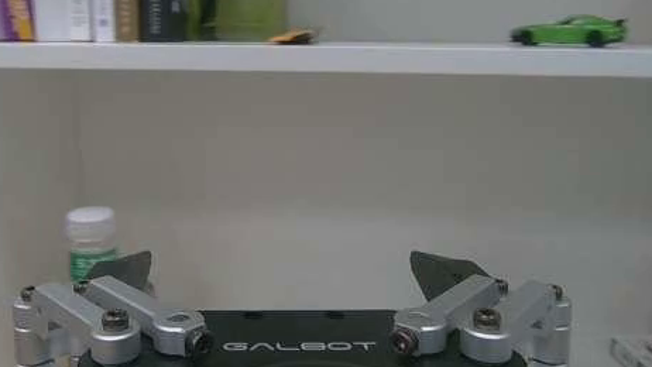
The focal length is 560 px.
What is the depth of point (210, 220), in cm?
67.8
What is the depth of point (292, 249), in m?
0.674
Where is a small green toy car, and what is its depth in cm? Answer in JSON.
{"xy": [594, 31], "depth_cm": 42.0}
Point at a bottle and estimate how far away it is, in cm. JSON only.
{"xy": [89, 225], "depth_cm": 45.6}
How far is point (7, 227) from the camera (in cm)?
51.2
